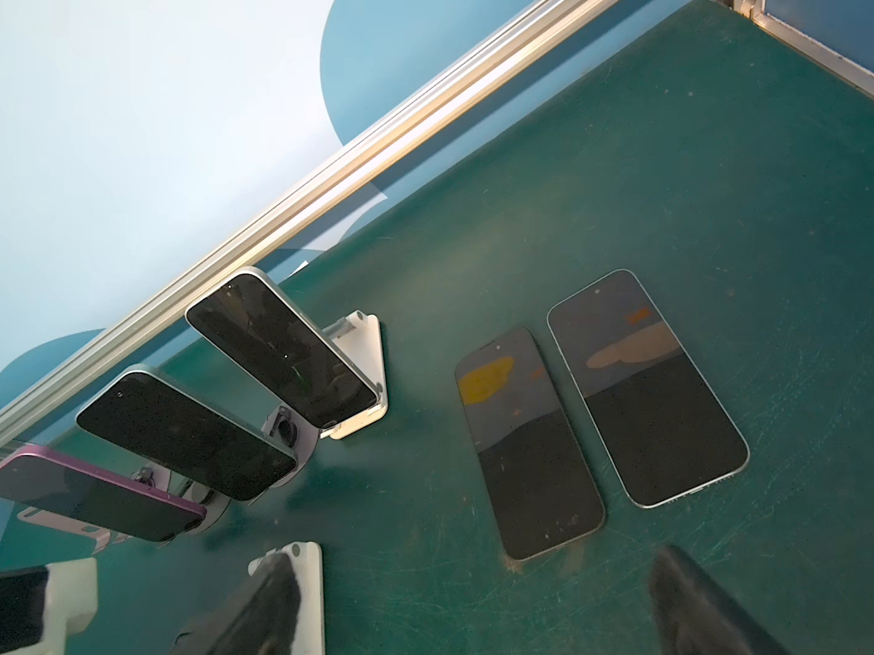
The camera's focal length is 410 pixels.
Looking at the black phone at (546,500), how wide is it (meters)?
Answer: 0.069 meters
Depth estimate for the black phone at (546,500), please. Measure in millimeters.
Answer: 268 millimeters
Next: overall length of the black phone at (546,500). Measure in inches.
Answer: 5.8 inches
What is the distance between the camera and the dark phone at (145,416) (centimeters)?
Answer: 30.0 centimeters
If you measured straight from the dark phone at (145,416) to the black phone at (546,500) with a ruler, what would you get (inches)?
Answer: 11.4 inches
